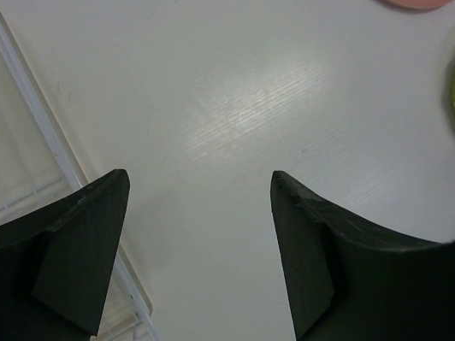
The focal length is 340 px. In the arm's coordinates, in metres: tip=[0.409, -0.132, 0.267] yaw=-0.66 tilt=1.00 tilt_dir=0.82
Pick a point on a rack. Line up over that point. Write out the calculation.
Rack: pixel (6, 163)
Where the gripper would land: (177, 176)
Gap right in the image ≈ -0.194 m
Gap up in the image ≈ 0.015 m
Image right, in the arm's axes = (cos(yaw), sin(yaw)) = (cos(-0.66), sin(-0.66)) = (0.790, -0.613)
Image up, in the arm's axes = (-sin(yaw), cos(yaw)) = (0.613, 0.790)
Move = gap right × image right + gap up × image up = -0.194 × (0.790, -0.613) + 0.015 × (0.613, 0.790) = (-0.144, 0.131) m
New position = tip + move = (0.409, -0.132) + (-0.144, 0.131) = (0.265, -0.001) m
Distance to move = √((-0.144)² + 0.131²) = 0.195 m
Lined up before moving (within 0.02 m)? 0.195 ≥ 0.02, so no
